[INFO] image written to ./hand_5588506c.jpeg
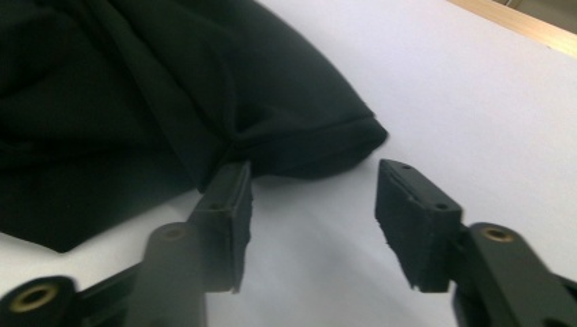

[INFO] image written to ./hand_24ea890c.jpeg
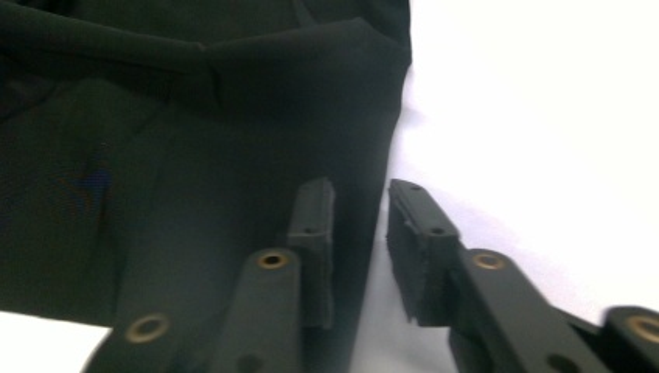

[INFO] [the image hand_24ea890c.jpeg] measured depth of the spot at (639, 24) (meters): 0.179
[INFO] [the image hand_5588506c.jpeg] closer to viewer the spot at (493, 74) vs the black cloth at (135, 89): black cloth at (135, 89)
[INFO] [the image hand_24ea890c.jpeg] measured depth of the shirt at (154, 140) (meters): 0.144
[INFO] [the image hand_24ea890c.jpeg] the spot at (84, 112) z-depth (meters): 0.153
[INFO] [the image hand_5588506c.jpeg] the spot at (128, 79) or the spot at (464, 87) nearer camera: spot at (128, 79)
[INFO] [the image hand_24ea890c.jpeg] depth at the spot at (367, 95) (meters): 0.156
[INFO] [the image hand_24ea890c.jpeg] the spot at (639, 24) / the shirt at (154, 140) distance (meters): 0.251
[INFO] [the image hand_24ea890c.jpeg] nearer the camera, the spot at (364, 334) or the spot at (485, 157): spot at (364, 334)
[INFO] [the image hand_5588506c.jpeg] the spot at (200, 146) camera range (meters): 0.124
